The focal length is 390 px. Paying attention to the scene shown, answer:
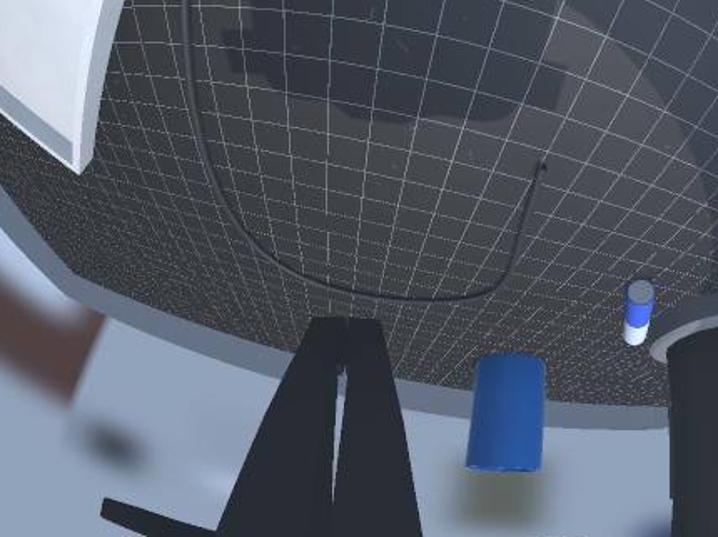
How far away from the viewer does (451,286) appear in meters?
0.240

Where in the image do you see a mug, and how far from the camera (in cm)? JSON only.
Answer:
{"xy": [508, 414], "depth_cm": 29.0}

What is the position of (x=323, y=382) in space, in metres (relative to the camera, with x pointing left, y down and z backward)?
(0.009, 0.029, -0.095)

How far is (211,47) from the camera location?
5.14 inches

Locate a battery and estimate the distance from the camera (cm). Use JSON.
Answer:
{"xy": [638, 311], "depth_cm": 18.7}

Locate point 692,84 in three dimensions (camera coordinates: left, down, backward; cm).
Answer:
(-11.7, -6.3, -8.9)

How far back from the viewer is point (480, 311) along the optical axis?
26.1cm

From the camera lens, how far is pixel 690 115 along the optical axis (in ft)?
0.324

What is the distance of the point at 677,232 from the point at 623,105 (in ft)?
0.296

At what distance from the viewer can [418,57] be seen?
0.385ft

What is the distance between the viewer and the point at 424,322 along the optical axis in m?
0.295

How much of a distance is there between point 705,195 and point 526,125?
10.0 cm

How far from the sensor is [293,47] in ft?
0.409

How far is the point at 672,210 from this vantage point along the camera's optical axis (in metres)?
0.140

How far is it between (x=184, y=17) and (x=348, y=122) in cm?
8.0
